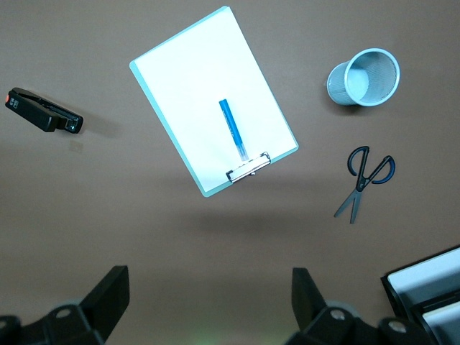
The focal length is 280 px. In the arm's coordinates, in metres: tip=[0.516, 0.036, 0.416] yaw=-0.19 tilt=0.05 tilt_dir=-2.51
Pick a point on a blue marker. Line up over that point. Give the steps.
Blue marker: at (224, 104)
Spot straight below the gripper: (230, 172)
Offset right in the picture ≈ -0.011 m
Offset up in the picture ≈ 0.135 m
Picture right, in the arm's axes = (cos(yaw), sin(yaw)) = (cos(-0.19), sin(-0.19)) = (0.982, -0.189)
Picture up, in the arm's axes = (-sin(yaw), cos(yaw)) = (0.189, 0.982)
Move = offset right × picture right + offset up × picture up = -0.011 × (0.982, -0.189) + 0.135 × (0.189, 0.982) = (0.015, 0.135) m
Goal = tip + move = (0.516, 0.036) + (0.015, 0.135) = (0.531, 0.171) m
Distance to move = √(0.015² + 0.135²) = 0.136 m
Lined up to begin with (within 0.02 m)? 0.136 ≥ 0.02, so no
